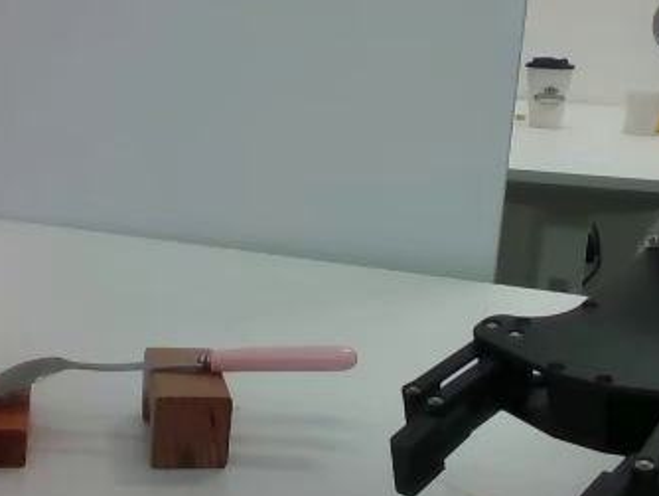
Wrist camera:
Q: Estimate the distance between the camera and pixel (285, 249).
A: Estimated at 831 millimeters.
Q: Measure the straight-line distance from pixel (229, 48) to pixel (614, 350).
A: Just about 498 millimeters.
Q: Let me know how far beyond pixel (614, 350) pixel (229, 48) sits along the viewing direction.
A: Around 444 millimeters deeper.
Q: What's the depth of pixel (158, 238) in this frame?
A: 850 millimeters or so.
Q: Which is nearer to us in this shot, pixel (375, 441) or pixel (446, 161)?
A: Pixel (375, 441) is nearer the lens.
